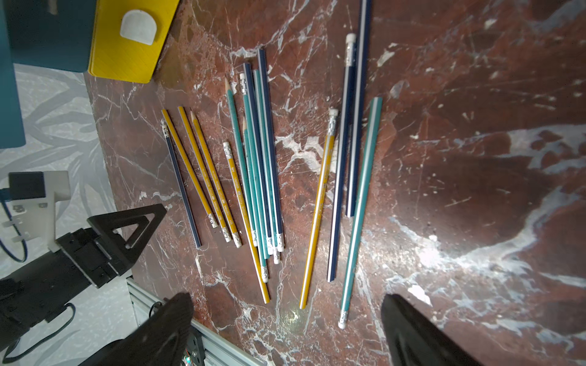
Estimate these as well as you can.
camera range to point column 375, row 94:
14.8 centimeters
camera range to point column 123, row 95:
40.5 centimeters
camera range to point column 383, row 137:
14.9 centimeters
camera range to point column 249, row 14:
19.8 centimeters
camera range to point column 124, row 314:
63.4 centimeters
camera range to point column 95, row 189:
59.5 centimeters
